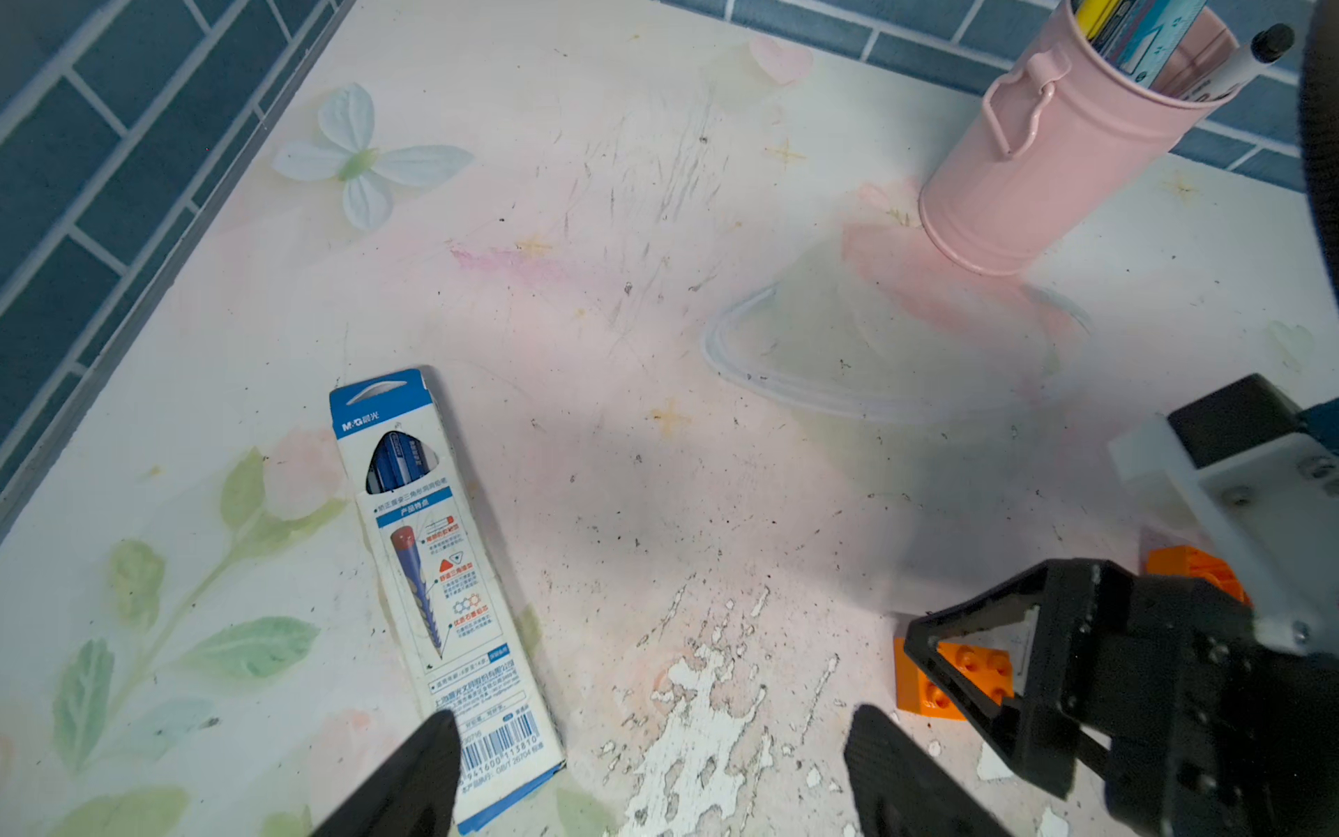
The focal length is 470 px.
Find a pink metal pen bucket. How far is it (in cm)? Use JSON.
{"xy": [1067, 132], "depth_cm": 24.5}
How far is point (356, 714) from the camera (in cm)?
21.3
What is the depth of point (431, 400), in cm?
24.6
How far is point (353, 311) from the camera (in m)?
0.277
